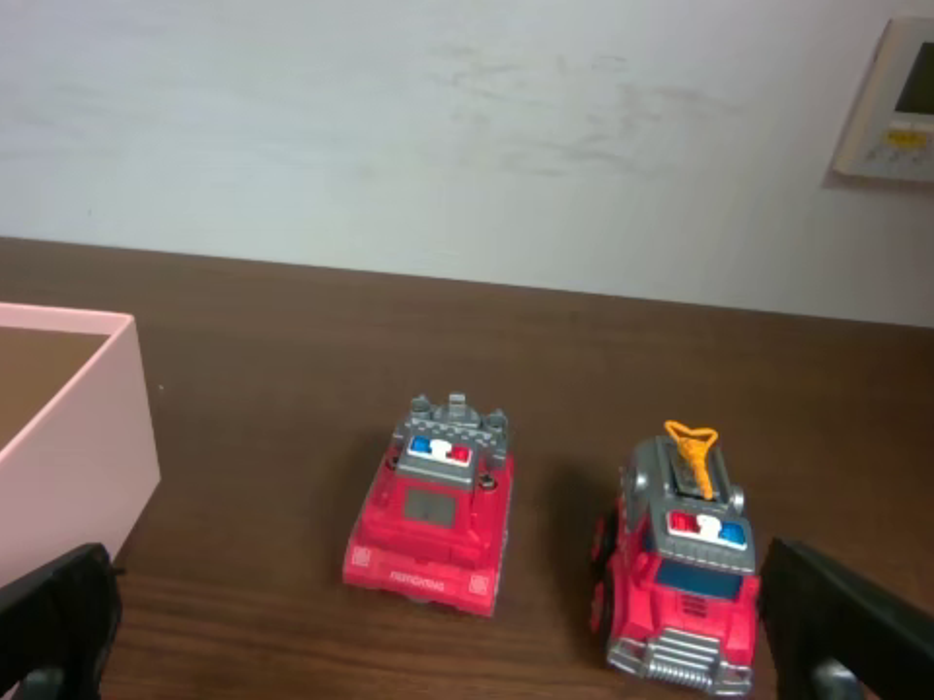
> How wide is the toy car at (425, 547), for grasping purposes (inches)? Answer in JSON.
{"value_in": 2.6}
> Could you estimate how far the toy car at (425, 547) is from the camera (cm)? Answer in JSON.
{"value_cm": 27.0}
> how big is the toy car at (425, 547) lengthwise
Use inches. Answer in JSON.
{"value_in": 4.1}
